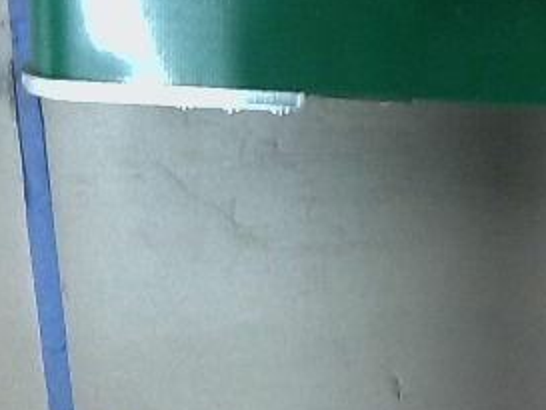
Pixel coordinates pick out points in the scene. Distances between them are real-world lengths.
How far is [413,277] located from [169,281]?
0.10 m

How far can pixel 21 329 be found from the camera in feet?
1.27

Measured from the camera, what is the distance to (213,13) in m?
0.26

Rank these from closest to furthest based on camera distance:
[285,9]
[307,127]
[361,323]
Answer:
[285,9], [307,127], [361,323]

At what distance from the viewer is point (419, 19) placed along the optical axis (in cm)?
26.0

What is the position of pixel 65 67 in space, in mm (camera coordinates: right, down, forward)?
(-60, -40, 268)

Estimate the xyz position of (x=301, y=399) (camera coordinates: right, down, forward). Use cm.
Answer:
(1.2, 8.1, 39.6)

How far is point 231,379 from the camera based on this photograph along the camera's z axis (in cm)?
39.3

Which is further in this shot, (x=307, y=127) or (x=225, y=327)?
(x=225, y=327)

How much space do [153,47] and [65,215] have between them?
121mm

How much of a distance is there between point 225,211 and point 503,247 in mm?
111

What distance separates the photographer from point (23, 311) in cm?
38.3

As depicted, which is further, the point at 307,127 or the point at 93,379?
the point at 93,379

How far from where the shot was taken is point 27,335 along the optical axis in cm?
38.8

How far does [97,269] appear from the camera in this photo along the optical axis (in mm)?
375

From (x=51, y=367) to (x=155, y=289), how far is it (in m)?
0.06

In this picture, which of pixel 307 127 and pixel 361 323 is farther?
pixel 361 323

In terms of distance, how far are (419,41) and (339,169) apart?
10.0cm

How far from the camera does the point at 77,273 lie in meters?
0.38

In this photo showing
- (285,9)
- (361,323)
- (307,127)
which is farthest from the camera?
(361,323)

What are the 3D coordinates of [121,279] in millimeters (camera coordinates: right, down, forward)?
(-60, 29, 376)

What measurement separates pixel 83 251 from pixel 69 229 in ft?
0.03

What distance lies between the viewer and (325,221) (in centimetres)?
36.3
